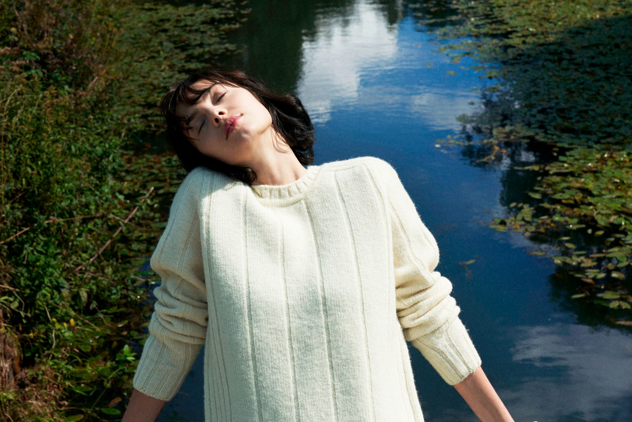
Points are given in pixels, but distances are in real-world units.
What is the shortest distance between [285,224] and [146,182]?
3.44m

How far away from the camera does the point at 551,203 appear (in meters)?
3.83

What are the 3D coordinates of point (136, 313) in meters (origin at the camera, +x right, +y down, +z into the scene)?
(-1.02, 0.58, 3.19)

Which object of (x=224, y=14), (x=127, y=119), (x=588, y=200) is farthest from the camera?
(x=224, y=14)

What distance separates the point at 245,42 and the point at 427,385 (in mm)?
6233

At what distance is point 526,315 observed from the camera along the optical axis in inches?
120

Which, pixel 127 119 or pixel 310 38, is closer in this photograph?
pixel 127 119

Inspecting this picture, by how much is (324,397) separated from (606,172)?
359 cm

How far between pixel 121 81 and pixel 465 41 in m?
4.21

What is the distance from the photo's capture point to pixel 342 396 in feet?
3.76

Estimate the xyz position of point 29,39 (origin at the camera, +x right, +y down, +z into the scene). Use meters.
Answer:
(-2.55, -1.53, 5.01)

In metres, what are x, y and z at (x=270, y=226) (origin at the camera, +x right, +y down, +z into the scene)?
(-0.10, 0.03, 1.24)

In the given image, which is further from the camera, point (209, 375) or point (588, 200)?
point (588, 200)

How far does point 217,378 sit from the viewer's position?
4.12 ft

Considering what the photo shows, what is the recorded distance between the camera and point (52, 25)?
17.2 ft

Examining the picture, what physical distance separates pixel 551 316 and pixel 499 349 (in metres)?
0.39

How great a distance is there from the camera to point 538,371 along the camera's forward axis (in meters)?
2.73

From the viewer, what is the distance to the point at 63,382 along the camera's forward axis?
2592mm

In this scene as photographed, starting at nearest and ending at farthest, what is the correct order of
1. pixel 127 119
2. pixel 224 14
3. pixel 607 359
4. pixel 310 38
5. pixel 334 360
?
pixel 334 360 → pixel 607 359 → pixel 127 119 → pixel 310 38 → pixel 224 14

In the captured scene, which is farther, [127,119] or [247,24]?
[247,24]

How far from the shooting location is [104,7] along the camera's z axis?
7.92 metres

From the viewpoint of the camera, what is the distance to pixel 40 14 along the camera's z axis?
16.5 feet

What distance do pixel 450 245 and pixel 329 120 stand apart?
6.79 feet
